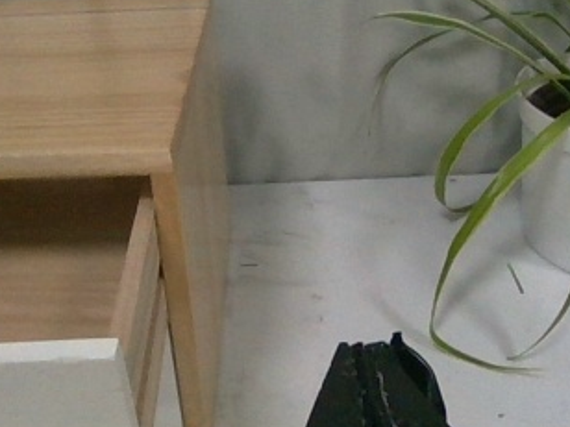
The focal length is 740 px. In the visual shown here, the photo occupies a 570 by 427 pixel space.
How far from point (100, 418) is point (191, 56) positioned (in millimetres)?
244

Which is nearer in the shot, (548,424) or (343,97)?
(548,424)

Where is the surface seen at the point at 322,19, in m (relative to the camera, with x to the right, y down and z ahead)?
(0.032, -0.169, 0.636)

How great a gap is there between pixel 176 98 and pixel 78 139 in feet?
0.200

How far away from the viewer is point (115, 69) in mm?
415

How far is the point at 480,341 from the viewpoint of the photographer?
0.542m

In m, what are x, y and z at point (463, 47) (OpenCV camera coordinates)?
(0.159, -0.149, 0.656)

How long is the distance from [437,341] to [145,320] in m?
0.291

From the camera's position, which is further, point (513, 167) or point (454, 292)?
point (454, 292)

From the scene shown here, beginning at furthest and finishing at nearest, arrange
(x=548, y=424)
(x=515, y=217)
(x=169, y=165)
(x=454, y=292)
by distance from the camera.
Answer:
1. (x=515, y=217)
2. (x=454, y=292)
3. (x=548, y=424)
4. (x=169, y=165)

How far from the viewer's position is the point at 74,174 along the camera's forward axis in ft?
1.065

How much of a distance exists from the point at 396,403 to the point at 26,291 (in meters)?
0.327

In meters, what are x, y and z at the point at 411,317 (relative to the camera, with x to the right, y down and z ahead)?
(0.096, 0.079, 0.569)

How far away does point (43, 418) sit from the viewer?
9.73 inches

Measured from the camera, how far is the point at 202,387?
41.8 centimetres

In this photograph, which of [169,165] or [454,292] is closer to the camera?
[169,165]

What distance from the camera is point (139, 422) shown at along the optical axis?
269mm

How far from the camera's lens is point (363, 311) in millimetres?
576

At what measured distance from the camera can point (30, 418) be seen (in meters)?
0.247

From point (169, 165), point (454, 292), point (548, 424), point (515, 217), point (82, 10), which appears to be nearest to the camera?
point (169, 165)

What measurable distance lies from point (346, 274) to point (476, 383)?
0.150 metres

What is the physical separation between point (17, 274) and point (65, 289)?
0.033 meters

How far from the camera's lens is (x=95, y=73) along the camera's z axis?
1.343 ft
